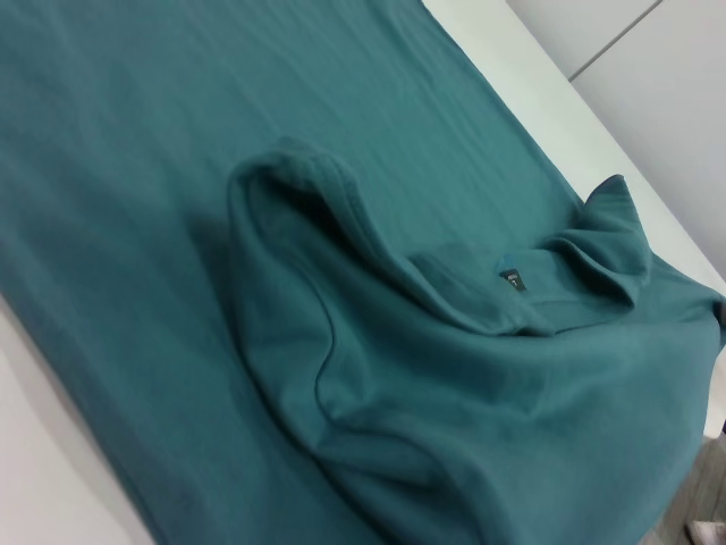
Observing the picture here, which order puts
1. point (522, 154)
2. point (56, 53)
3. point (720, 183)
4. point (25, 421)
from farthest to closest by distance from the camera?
point (720, 183) > point (522, 154) > point (56, 53) > point (25, 421)

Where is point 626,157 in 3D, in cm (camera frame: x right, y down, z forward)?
(33.8, -14.9, 86.9)

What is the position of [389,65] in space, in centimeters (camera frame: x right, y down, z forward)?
(2.4, -15.1, 49.6)

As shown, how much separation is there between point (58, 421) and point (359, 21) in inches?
15.55

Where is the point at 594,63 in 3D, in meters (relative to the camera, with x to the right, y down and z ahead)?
(0.316, -0.283, 0.922)

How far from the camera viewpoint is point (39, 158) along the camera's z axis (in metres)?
0.237

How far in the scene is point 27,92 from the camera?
25.0cm

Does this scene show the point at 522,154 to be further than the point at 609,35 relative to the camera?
No

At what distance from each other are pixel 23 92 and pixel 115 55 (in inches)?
2.20

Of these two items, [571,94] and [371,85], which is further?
[571,94]

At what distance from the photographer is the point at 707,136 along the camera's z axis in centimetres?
86.5

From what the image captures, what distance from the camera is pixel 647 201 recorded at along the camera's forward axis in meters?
0.805

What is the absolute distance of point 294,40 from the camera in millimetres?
420

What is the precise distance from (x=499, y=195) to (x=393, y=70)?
11.7 cm

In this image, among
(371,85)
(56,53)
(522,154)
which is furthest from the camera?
(522,154)

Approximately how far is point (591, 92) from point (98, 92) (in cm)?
79.7

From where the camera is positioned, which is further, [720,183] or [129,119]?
[720,183]

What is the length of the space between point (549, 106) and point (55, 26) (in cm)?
58.3

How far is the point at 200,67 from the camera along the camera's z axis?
0.332 m

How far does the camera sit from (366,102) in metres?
0.437

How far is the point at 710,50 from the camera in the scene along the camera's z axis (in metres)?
0.845

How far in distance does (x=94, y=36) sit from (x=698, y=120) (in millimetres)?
791

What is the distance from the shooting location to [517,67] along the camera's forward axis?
760 millimetres
